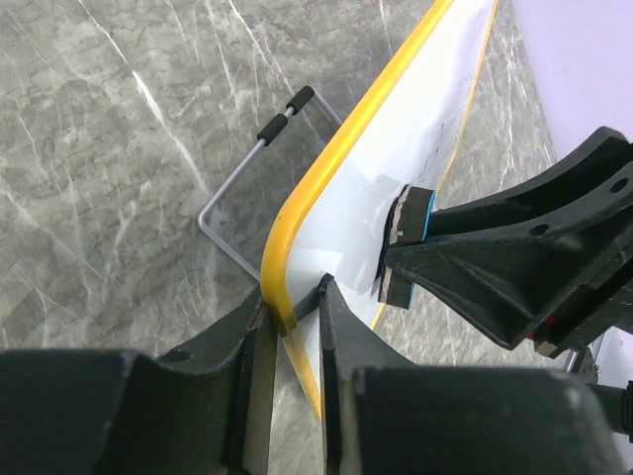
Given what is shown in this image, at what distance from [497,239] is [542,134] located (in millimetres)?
571

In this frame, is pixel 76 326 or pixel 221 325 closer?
pixel 221 325

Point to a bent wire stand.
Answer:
(274, 128)

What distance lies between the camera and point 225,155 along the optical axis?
26.0 cm

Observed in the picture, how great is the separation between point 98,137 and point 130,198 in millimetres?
37

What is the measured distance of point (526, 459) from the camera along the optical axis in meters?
0.03

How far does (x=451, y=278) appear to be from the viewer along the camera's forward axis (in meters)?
0.20

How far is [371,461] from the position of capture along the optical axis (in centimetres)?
3.0

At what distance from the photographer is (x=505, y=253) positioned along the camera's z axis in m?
0.19

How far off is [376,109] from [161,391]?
0.375 ft

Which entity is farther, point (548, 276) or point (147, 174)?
point (147, 174)

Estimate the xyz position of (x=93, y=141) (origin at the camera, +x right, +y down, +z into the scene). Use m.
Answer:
(-0.121, -0.054, 0.210)

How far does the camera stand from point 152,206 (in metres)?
0.23

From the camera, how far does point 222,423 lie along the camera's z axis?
5.5 centimetres

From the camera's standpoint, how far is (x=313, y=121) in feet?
1.03

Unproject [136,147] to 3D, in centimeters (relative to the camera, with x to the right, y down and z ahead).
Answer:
(-10.4, -5.3, 22.4)

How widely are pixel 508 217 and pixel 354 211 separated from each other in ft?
0.35
